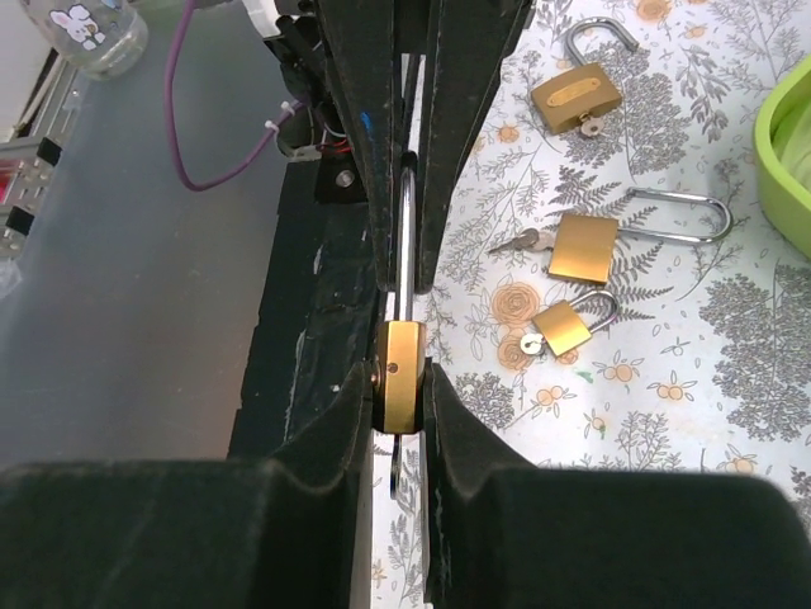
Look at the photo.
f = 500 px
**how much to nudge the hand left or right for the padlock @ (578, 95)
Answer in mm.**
155 mm to the right

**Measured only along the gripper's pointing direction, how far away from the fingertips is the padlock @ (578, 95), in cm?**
roughly 35.3 cm

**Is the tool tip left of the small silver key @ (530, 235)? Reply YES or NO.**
YES

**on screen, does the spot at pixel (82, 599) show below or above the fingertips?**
below

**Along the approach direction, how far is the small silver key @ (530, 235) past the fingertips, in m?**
roughly 0.235 m

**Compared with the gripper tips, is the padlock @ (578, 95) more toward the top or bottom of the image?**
top

